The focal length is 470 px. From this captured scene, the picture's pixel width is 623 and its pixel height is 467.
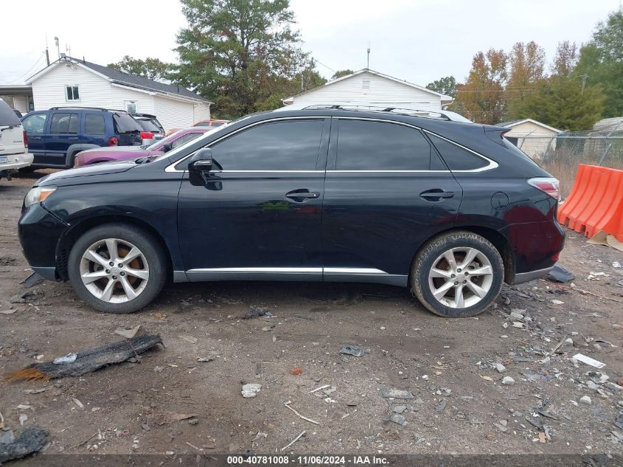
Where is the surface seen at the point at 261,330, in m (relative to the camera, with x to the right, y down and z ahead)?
(-0.42, 0.82, 4.00)

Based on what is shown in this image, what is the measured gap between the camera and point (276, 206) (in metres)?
4.05

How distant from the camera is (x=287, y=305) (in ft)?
14.8

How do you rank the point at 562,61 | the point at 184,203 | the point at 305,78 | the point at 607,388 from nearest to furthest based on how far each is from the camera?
the point at 607,388 → the point at 184,203 → the point at 305,78 → the point at 562,61

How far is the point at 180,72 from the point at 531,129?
99.3 ft

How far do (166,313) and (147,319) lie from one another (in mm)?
181

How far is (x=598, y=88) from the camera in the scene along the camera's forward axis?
133ft

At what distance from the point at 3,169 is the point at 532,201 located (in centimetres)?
1094

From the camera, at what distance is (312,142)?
4203 mm

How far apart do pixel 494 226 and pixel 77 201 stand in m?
3.63

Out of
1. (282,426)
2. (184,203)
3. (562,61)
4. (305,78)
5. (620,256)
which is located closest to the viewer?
(282,426)

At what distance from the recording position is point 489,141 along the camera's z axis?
14.1 ft

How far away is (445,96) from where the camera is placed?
30312 mm

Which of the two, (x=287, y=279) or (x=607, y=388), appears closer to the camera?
(x=607, y=388)

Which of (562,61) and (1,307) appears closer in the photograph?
(1,307)

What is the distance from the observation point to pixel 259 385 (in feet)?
10.5

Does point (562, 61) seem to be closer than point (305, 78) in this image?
No

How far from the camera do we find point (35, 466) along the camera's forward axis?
96.0 inches

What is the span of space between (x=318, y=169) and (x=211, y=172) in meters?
0.93

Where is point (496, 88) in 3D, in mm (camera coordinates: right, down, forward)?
(23899, -18758, 61094)

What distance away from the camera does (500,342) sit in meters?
3.91

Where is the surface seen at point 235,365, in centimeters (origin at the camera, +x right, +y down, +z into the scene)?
(-55, 96, 344)

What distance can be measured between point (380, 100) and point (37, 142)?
879 inches
